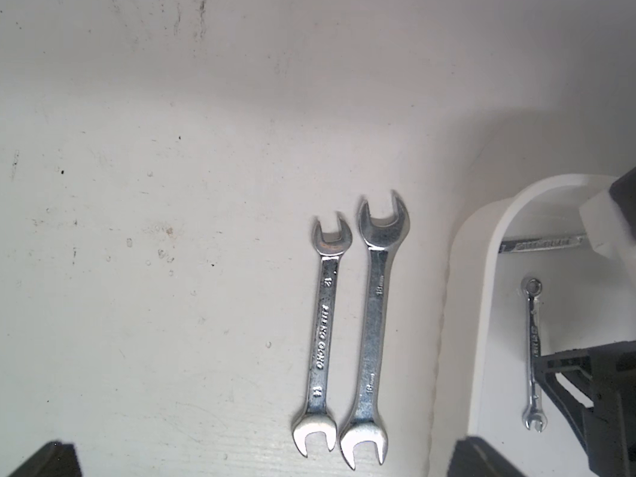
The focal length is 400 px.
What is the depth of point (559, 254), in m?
0.280
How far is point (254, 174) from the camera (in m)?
0.272
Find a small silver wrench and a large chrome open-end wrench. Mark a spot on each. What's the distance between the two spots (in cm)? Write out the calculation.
Small silver wrench: at (531, 286), depth: about 28.0 cm
Large chrome open-end wrench: at (383, 233), depth: about 27.6 cm
Offset in the image plane: about 11.0 cm
Depth offset = 28.0 - 27.6 = 0.4 cm
Distance = sqrt(offset in the image plane^2 + depth offset^2) = sqrt(11.0^2 + 0.4^2) = 11.0 cm
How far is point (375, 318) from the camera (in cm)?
27.5
